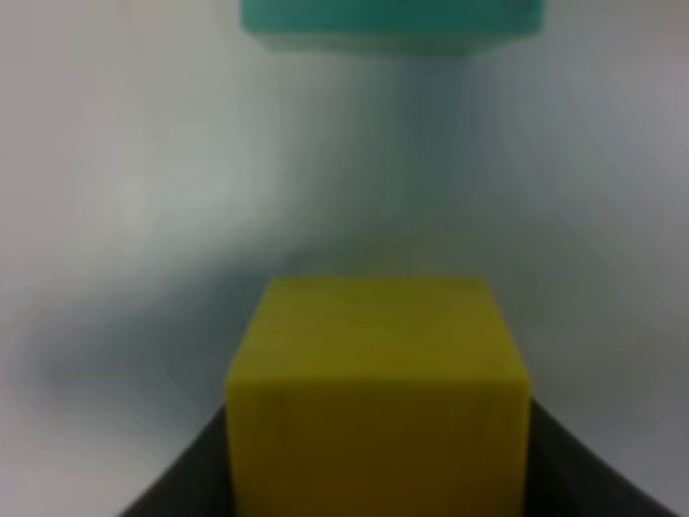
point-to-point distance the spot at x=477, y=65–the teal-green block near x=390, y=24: 3.6 cm
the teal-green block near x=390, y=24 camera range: 8.8 cm
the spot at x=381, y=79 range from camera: 12.0 cm
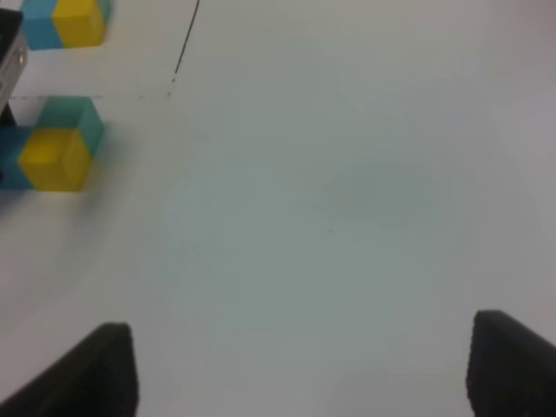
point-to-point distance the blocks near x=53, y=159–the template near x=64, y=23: 19.8 cm
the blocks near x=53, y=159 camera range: 42.5 cm
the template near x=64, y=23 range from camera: 54.5 cm
